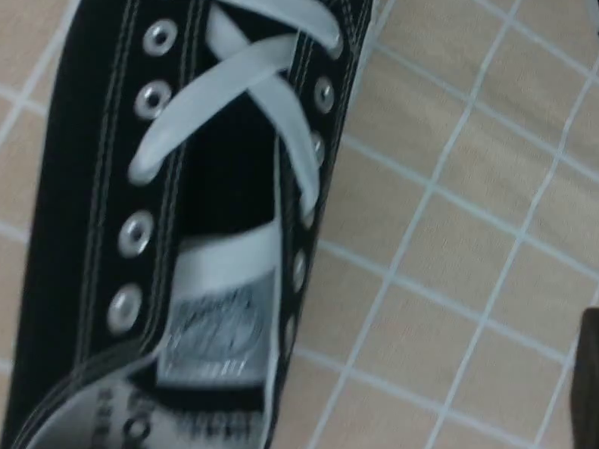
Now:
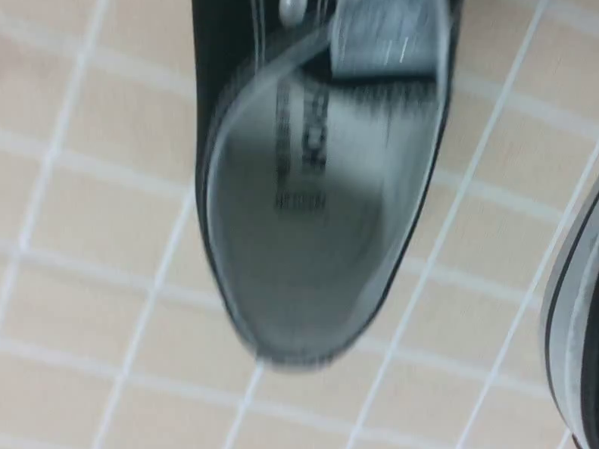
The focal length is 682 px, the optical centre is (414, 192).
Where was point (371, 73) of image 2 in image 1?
[197, 385]
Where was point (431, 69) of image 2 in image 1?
[260, 385]
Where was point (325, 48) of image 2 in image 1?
[151, 362]
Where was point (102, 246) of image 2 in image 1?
out of view
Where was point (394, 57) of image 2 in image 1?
[222, 373]
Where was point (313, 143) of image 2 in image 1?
[136, 432]
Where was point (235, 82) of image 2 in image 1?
[48, 394]
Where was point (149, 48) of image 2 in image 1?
out of view
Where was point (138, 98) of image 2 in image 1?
out of view
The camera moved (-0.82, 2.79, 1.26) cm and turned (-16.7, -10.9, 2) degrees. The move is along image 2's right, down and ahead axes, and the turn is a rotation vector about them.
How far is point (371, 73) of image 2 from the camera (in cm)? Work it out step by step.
Same point in image 1: (197, 385)
Lens distortion: small
Without the rotation = (197, 385) rotated by (16.7, 10.9, -2) degrees = (342, 182)
Parallax in y = 182 - 73 = 109 px
Pixels from centre = 182 - 192 = -10 px
Depth = (focal length * move down - pixels from centre * move ahead) / parallax = (682 * 2.79 - (-10) * 1.26) / 109 = (1902.78 - (-12.6)) / 109 = 1915.38 / 109 = 17.6 cm
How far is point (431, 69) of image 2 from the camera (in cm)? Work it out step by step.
Same point in image 1: (260, 385)
Lens distortion: small
Without the rotation = (260, 385) rotated by (16.7, 10.9, -2) degrees = (399, 181)
Parallax in y = 181 - 69 = 112 px
Pixels from centre = 181 - 192 = -11 px
Depth = (focal length * move down - pixels from centre * move ahead) / parallax = (682 * 2.79 - (-11) * 1.26) / 112 = (1902.78 - (-13.86)) / 112 = 1916.64 / 112 = 17.1 cm
